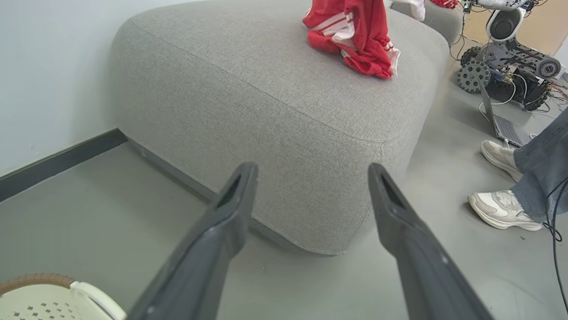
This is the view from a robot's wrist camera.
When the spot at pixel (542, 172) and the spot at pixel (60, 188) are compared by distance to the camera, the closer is the spot at pixel (60, 188).
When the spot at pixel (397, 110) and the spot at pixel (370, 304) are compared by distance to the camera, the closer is the spot at pixel (397, 110).
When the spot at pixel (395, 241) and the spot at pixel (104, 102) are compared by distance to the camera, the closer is the spot at pixel (395, 241).
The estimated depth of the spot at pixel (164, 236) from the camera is 54.9 cm.
